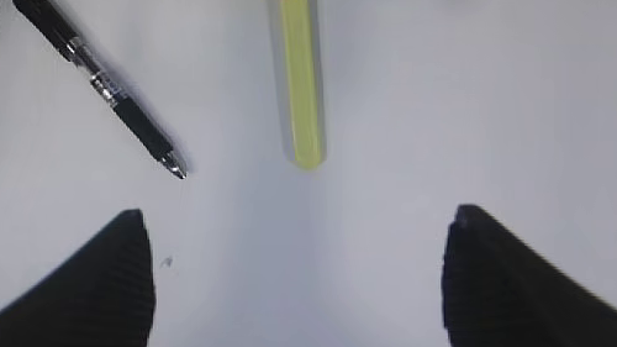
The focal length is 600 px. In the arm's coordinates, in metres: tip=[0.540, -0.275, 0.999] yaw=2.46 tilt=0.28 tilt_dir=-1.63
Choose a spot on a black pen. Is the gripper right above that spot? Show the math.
Black pen: pixel (30, 0)
Going straight down, the gripper lands at: (351, 69)
Error right in the picture ≈ -0.175 m
Error up in the picture ≈ 0.035 m
Picture right, in the arm's axes = (cos(yaw), sin(yaw)) = (cos(2.46), sin(2.46)) = (-0.777, 0.630)
Picture up, in the arm's axes = (-sin(yaw), cos(yaw)) = (-0.630, -0.777)
Move = error right · picture right + error up · picture up = -0.175 · (-0.777, 0.630) + 0.035 · (-0.630, -0.777) = (0.114, -0.137) m
New position = tip + move = (0.540, -0.275) + (0.114, -0.137) = (0.654, -0.412) m
Distance to move = √(0.114² + (-0.137)²) = 0.178 m
Lined up (within 0.02 m)? 0.178 ≥ 0.02, so no
